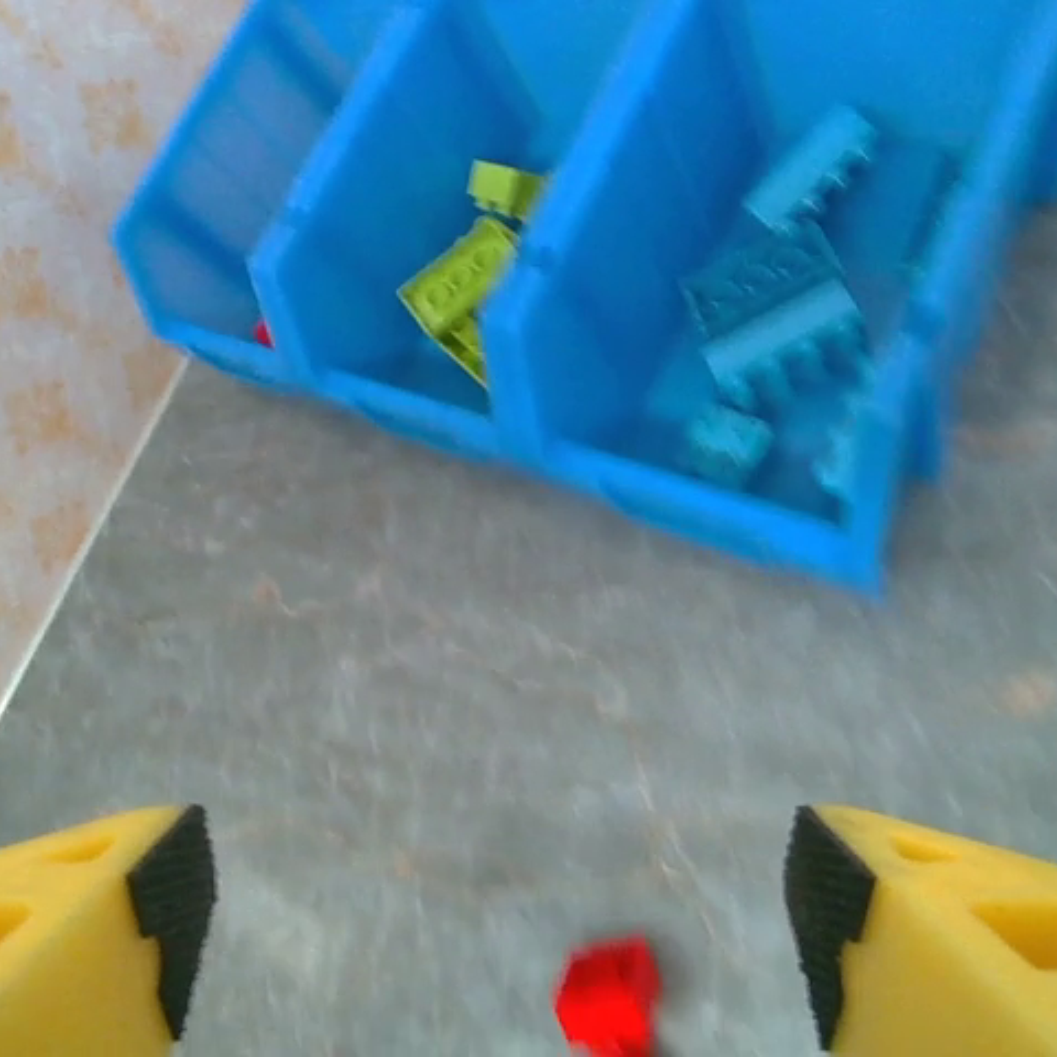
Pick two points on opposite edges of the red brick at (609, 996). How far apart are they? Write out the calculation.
Real size ≈ 3.7 cm
Opposite edges: (556, 996), (657, 996)
Apparent size = 657 − 556 = 101 px
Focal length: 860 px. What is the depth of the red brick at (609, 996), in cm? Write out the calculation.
Depth = focal length × real size ÷ apparent size = 860 × 3.7 ÷ 101 = 31.5 cm
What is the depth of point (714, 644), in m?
0.37
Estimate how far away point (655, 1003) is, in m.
0.32
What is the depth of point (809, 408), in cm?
37.2
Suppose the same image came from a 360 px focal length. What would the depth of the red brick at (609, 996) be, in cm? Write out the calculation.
Depth = focal length × real size ÷ apparent size = 360 × 3.7 ÷ 101 = 13.2 cm
